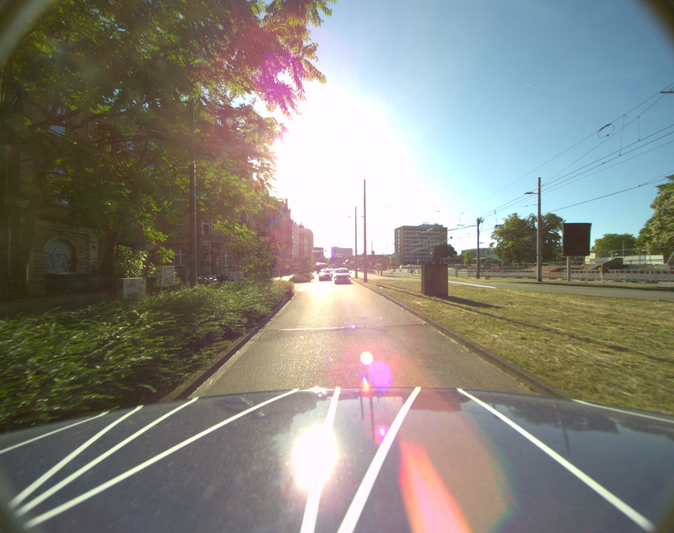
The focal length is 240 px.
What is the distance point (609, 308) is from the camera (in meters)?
9.39

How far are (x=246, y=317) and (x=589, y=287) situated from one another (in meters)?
26.0

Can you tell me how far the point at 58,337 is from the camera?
304 centimetres

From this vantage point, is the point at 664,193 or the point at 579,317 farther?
the point at 664,193

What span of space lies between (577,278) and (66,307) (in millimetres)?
45307

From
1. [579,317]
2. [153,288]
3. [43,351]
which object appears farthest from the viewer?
[153,288]

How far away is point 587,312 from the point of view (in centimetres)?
858

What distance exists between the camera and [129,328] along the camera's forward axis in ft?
11.1

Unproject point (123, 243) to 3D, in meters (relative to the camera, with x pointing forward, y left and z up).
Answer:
(5.26, 4.76, 0.56)

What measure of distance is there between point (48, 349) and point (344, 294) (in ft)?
40.3

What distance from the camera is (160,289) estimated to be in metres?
12.4

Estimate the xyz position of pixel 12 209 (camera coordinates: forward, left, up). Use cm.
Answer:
(1138, 1568, 285)

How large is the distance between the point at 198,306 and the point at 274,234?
5332 cm

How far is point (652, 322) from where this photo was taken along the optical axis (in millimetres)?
6990

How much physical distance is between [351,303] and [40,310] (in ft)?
36.0

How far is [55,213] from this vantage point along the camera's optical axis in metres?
13.0

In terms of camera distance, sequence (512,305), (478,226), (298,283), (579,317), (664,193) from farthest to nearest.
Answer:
(664,193) → (478,226) → (298,283) → (512,305) → (579,317)

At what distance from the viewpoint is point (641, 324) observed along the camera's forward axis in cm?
672

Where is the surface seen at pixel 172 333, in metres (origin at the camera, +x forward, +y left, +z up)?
(3.66, 2.56, -1.00)

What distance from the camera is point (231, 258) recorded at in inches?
1336

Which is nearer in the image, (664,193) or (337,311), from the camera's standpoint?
(337,311)

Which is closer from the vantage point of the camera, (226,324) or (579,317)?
(226,324)

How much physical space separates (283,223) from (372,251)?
84.3 ft
